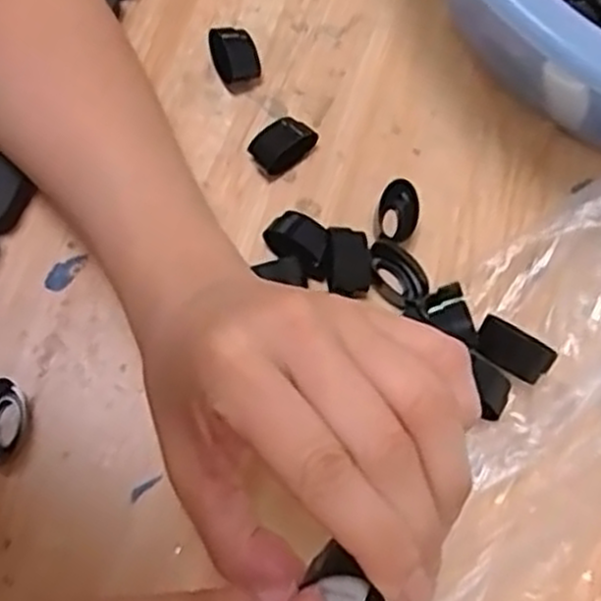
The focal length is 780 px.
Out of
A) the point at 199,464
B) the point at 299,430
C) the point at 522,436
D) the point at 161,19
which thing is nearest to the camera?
the point at 299,430

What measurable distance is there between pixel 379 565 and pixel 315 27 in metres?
0.32

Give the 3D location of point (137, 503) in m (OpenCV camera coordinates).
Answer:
(-0.069, 0.085, 0.336)

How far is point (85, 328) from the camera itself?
1.173ft

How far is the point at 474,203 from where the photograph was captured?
15.95 inches

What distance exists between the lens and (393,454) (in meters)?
0.21

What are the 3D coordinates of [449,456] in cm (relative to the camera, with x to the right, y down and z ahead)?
(4.0, 4.2, 22.2)

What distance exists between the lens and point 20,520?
0.33 meters

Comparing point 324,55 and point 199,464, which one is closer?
point 199,464

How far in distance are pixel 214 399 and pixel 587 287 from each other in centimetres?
24.5

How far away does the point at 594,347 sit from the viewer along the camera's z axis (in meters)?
0.38

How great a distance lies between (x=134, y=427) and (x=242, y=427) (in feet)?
0.48

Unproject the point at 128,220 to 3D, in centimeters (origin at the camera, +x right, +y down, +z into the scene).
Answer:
(-6.6, -3.1, 29.2)

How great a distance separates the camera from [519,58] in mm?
381

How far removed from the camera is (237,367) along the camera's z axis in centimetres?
21.1

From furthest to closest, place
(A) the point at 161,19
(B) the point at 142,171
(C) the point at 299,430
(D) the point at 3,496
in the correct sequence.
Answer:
(A) the point at 161,19
(D) the point at 3,496
(B) the point at 142,171
(C) the point at 299,430

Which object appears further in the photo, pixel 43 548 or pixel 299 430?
pixel 43 548

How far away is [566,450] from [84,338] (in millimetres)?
220

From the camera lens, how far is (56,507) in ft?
1.08

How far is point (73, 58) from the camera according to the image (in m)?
0.32

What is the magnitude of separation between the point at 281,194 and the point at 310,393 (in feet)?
0.65

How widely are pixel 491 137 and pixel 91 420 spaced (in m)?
0.25

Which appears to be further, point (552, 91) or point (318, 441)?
point (552, 91)
